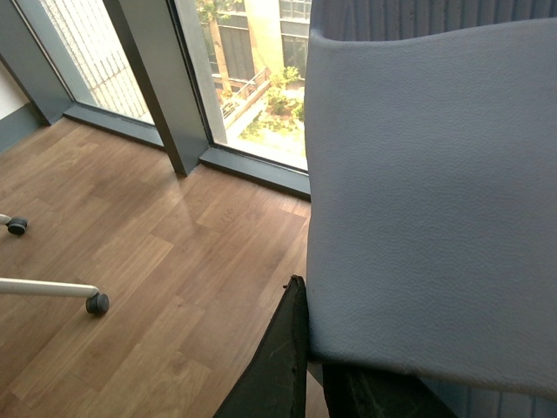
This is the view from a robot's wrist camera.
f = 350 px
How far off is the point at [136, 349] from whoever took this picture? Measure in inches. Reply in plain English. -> The camera is separated from the point at [136, 349] by 32.8 in.
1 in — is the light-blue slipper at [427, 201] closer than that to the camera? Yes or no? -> No
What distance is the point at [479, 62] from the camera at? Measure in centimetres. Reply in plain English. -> The point at [479, 62] lies at roughly 7.0 cm from the camera.
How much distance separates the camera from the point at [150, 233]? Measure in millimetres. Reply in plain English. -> The camera sees the point at [150, 233] at a depth of 1078 mm.
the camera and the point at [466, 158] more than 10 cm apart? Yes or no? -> No
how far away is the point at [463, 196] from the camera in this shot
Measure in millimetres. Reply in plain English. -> From the viewpoint of this photo, the point at [463, 196] is 65 mm away.
